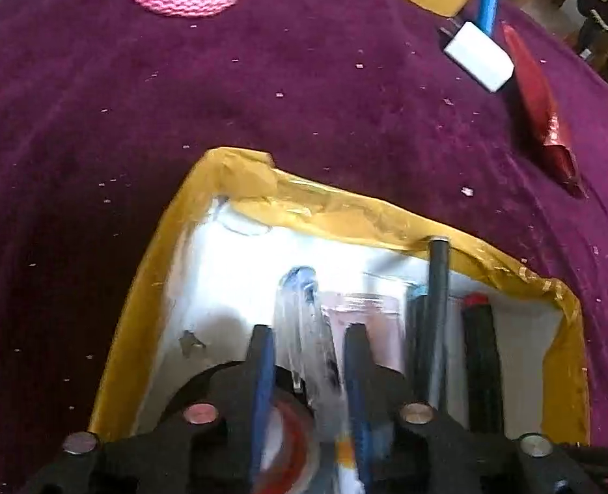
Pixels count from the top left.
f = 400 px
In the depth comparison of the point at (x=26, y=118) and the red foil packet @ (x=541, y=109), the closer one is the point at (x=26, y=118).
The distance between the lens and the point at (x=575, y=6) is 311 cm.
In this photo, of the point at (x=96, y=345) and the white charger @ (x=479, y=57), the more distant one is the white charger @ (x=479, y=57).
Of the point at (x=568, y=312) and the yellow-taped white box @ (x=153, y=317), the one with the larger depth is the point at (x=568, y=312).
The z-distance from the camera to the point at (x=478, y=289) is 17 cm.
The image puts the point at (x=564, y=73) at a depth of 43 cm.
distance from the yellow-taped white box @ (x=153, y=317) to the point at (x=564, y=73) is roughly 58 cm
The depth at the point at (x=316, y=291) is 16 cm.
